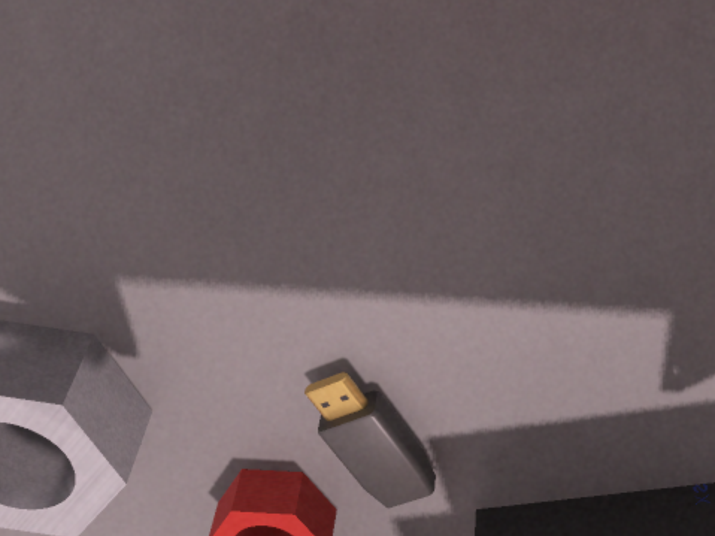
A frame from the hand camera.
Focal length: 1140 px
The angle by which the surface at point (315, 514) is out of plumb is 0°.
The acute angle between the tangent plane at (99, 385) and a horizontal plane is 90°.
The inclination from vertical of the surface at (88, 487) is 90°.
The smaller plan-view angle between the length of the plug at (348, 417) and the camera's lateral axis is 59°.
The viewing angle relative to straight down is 38°.
